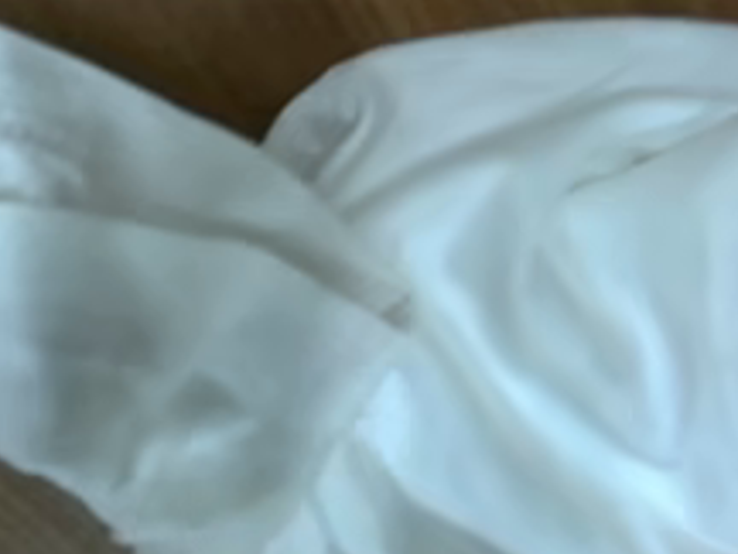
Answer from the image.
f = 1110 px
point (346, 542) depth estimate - 236 mm.
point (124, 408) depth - 199 mm.
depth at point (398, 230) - 213 mm.
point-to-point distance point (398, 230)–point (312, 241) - 19 mm.
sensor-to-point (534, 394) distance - 235 mm.
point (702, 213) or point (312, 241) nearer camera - Point (312, 241).
